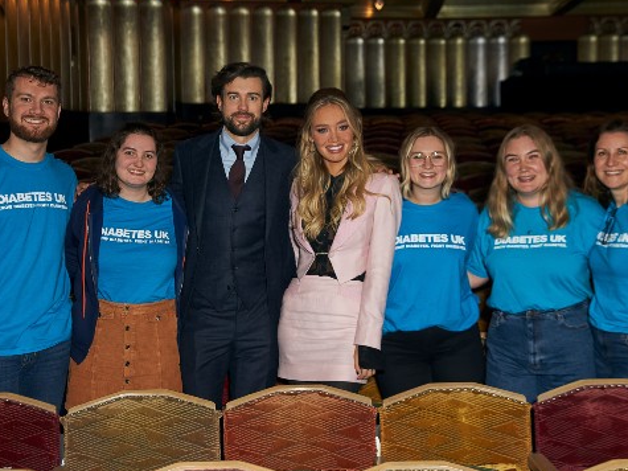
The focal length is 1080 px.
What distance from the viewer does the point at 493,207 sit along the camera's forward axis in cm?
395

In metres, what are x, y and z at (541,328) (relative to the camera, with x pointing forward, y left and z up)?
(3.84, -0.81, -0.33)

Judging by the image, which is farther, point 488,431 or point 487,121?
point 487,121

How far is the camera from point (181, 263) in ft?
12.9

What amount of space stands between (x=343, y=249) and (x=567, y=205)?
0.84 meters

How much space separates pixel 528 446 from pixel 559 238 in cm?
85

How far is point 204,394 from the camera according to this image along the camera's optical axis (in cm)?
392

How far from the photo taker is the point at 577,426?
3373 millimetres

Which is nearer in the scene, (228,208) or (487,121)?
(228,208)

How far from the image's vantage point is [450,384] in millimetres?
3336

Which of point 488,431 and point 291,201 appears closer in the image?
point 488,431

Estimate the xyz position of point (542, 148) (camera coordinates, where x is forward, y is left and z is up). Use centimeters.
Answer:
(389, -82, 31)

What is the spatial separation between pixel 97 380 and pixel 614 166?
2.01 m

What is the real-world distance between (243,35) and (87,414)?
1837cm

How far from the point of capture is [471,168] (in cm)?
897

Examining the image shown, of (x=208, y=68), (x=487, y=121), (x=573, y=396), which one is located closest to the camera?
(x=573, y=396)

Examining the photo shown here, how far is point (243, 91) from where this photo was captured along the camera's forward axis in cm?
384

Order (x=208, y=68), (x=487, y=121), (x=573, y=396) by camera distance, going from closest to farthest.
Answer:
(x=573, y=396)
(x=487, y=121)
(x=208, y=68)

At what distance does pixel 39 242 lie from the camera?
147 inches

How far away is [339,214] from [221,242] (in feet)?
1.49

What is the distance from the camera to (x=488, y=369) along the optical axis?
3.97 meters

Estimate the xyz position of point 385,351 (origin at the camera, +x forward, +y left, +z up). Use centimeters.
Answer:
(389, -26, -42)

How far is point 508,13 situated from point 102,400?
73.0 feet
